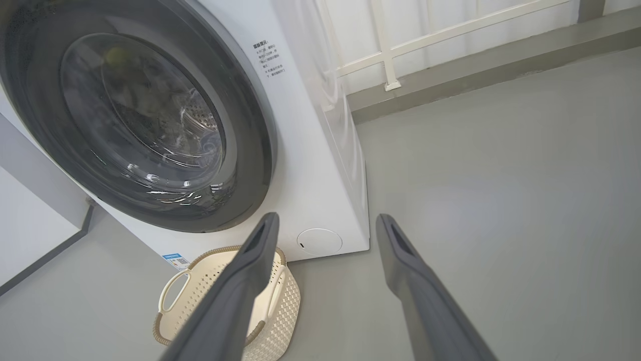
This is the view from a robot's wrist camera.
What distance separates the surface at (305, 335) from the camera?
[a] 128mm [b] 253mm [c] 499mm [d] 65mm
c
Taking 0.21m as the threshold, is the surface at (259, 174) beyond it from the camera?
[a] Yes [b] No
a
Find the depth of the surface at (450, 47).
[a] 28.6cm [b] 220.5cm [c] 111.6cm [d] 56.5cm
c
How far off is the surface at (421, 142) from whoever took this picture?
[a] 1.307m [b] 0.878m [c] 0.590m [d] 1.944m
b
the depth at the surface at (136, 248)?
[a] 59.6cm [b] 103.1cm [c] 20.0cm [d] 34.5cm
b
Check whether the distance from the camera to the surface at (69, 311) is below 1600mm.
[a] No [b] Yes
b
